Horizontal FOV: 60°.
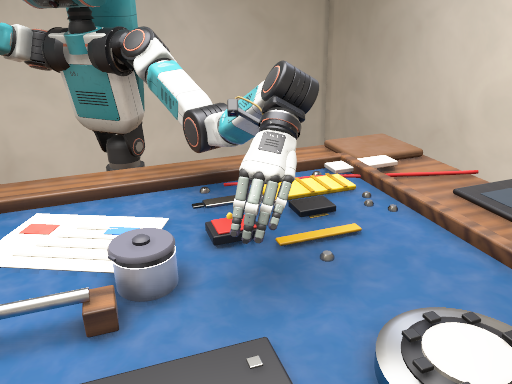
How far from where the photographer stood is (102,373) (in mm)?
499

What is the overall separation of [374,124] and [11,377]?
8.822 ft

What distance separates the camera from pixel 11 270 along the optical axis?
0.71m

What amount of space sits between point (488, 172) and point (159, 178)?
66.00 inches

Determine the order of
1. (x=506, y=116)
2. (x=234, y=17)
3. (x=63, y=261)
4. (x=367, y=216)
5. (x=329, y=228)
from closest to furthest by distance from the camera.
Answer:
(x=63, y=261) → (x=329, y=228) → (x=367, y=216) → (x=506, y=116) → (x=234, y=17)

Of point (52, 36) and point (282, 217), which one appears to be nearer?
point (282, 217)

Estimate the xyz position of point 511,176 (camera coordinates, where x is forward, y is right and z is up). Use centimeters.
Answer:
(194.7, 112.4, 6.8)

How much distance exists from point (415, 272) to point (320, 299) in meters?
0.17

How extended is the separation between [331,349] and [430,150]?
2119 mm

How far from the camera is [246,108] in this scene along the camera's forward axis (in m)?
0.77

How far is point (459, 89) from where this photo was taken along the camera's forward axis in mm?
2159

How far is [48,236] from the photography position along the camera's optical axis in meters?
0.81

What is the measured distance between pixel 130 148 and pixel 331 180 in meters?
0.67

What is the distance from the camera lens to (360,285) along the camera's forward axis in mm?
648

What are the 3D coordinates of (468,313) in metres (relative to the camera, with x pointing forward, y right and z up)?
(0.520, 0.250, -0.143)

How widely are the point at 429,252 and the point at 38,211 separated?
765 millimetres

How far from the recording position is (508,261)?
0.69 meters

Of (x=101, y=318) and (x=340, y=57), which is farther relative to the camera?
(x=340, y=57)

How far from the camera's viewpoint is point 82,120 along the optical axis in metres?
1.35

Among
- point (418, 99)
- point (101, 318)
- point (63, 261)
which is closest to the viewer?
point (101, 318)

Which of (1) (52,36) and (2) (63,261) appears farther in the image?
(1) (52,36)

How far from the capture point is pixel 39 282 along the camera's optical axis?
0.67 m

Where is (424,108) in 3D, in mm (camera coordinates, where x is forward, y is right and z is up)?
(2414, 919, 455)
